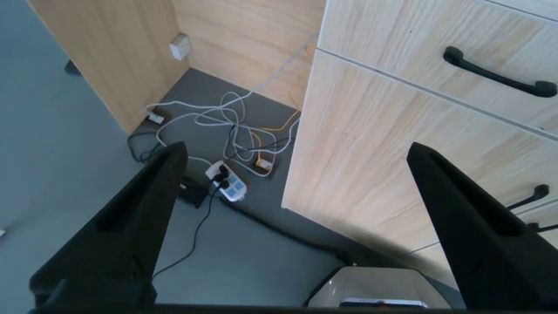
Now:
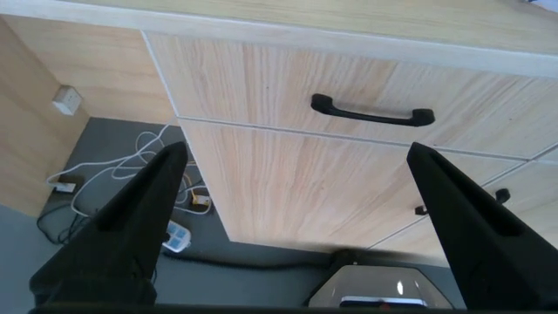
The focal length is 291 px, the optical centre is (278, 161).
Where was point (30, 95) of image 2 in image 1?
[157, 32]
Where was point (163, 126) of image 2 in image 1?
[247, 92]
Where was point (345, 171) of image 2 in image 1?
[436, 141]
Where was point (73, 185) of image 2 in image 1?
[162, 118]
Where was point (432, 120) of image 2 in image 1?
[554, 93]
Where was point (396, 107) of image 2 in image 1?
[521, 75]
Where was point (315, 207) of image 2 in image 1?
[385, 180]
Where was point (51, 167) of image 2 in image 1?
[151, 98]
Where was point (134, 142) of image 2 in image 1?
[221, 97]
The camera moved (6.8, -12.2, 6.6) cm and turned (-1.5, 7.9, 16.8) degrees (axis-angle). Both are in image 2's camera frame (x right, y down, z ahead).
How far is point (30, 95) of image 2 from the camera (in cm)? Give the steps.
In image 1: (157, 32)
Lens distortion: small
Without the rotation = (157, 32) rotated by (1.5, -7.9, -16.8) degrees = (68, 63)
Parallax in x = 68 - 30 = 38 px
Pixels from centre = 68 - 278 = -210 px
Depth = (focal length · move right - pixels from centre · move ahead) / parallax = (291 · 6.8 - (-210) · 6.6) / 38 = (1978.8 - (-1386)) / 38 = 3364.8 / 38 = 88.5 cm
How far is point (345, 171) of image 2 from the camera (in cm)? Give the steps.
In image 1: (436, 141)
Lens distortion: small
Without the rotation = (436, 141) rotated by (1.5, -7.9, -16.8) degrees = (376, 98)
Parallax in y = 98 - 171 = -73 px
Pixels from centre = 98 - 161 = -63 px
Depth = (focal length · move down - pixels from centre · move ahead) / parallax = (291 · (-12.2) - (-63) · 6.6) / (-73) = (-3550.2 - (-415.8)) / (-73) = -3134.4 / (-73) = 42.9 cm
